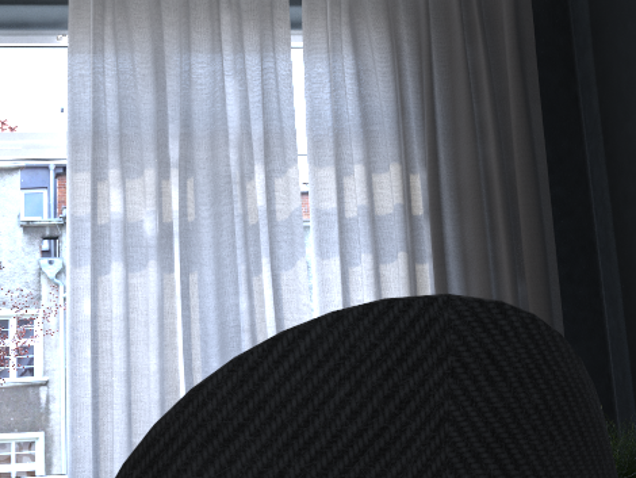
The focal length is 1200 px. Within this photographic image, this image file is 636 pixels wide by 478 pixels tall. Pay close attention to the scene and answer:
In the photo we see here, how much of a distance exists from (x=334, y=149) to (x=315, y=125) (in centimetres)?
13

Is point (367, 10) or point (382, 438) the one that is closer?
point (382, 438)

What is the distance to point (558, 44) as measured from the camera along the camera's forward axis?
16.4 feet

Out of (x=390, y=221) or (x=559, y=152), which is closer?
(x=390, y=221)

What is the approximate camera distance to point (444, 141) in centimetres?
464

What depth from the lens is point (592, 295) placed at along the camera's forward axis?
474cm

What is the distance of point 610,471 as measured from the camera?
1010mm

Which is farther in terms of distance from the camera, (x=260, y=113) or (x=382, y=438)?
(x=260, y=113)

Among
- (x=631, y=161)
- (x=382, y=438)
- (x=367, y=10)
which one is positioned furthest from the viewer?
(x=367, y=10)

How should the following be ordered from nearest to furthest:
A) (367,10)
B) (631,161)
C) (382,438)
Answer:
1. (382,438)
2. (631,161)
3. (367,10)

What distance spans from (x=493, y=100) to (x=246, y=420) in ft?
12.9

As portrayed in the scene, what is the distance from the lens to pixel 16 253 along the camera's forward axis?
4.75m

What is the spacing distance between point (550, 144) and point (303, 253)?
1167 mm

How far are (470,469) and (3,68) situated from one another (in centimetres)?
436

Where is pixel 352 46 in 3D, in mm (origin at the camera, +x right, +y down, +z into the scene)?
(136, -753, 4692)

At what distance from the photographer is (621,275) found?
4539 mm

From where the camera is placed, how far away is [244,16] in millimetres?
4689

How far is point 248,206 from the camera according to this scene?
14.5 ft

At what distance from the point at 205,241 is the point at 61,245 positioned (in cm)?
68

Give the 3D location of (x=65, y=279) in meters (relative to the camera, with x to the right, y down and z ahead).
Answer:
(-0.98, 0.16, 4.75)

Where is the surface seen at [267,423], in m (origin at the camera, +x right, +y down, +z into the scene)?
(-0.04, 0.13, 0.86)

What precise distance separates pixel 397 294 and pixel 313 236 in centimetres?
38

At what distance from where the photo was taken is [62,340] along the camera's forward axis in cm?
469
